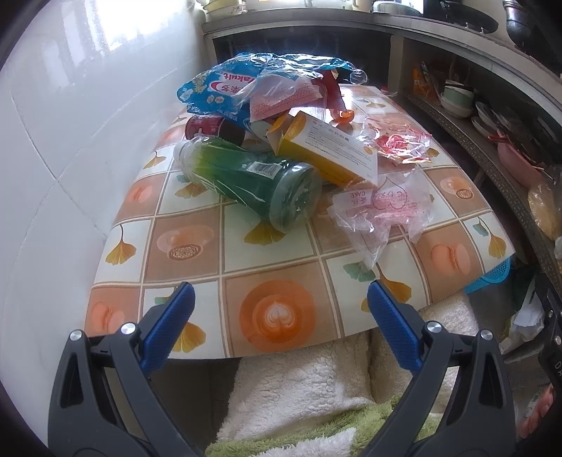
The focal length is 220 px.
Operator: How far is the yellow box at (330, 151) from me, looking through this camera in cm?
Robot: 20 cm.
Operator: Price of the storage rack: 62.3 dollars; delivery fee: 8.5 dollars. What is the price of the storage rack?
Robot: 62.3 dollars
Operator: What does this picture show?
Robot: A two-fingered gripper reaches toward a tiled-pattern table holding a green bottle, a yellow box and several crumpled wrappers, with kitchen shelves of dishes to the right.
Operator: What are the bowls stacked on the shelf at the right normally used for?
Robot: Holding or serving food
